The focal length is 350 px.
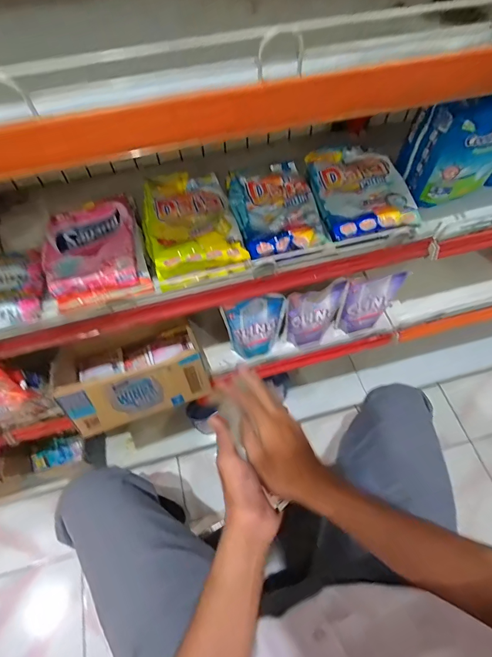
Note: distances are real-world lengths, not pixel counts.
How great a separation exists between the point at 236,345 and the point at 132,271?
29.1 centimetres

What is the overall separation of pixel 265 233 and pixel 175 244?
14.6 cm

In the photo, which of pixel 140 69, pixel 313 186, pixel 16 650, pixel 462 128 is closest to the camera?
pixel 140 69

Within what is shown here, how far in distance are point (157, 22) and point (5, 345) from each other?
502 mm

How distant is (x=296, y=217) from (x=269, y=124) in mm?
209

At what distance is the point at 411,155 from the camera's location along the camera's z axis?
0.611 meters

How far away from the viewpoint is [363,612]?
1.106 feet

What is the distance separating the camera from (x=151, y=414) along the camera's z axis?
1027mm

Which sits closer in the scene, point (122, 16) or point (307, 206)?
point (122, 16)

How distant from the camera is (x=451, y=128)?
1.738 ft

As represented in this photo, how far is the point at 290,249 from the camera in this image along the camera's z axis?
0.566m

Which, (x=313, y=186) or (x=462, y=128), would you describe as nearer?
(x=462, y=128)

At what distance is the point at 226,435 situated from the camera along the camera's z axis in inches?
16.10

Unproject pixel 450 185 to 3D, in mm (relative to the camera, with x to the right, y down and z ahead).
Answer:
(351, -244, 601)

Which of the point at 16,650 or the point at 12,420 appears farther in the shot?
the point at 16,650

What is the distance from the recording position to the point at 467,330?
1.321m

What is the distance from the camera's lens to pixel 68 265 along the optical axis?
54.7cm

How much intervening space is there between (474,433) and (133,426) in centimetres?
109.3

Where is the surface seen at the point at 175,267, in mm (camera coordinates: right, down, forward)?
(-110, -95, 546)

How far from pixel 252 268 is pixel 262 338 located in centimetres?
19.4

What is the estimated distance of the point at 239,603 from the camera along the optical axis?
1.128 ft

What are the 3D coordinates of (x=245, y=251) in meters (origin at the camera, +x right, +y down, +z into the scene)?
(-0.001, -0.122, 0.554)

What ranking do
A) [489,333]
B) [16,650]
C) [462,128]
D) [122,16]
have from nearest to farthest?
1. [122,16]
2. [462,128]
3. [16,650]
4. [489,333]
